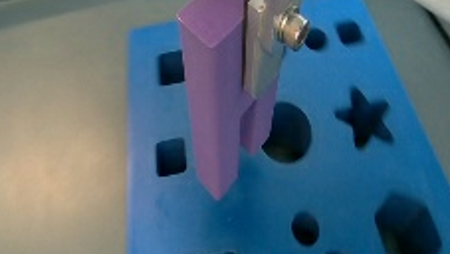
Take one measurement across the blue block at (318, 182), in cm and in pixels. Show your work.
Actual size: about 22.3 cm
Opposite edges: (130, 215), (437, 162)
Apparent size = sqrt((437 - 130)^2 + (215 - 162)^2) = 312 px
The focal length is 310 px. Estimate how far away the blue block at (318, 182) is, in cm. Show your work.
Depth = focal length * actual size / apparent size = 310 * 22.3 / 312 = 22.2 cm
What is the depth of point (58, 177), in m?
0.284
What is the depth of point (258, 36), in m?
0.121
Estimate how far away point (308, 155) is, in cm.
23.0
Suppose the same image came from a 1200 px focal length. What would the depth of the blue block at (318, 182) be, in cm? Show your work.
Depth = focal length * actual size / apparent size = 1200 * 22.3 / 312 = 85.8 cm
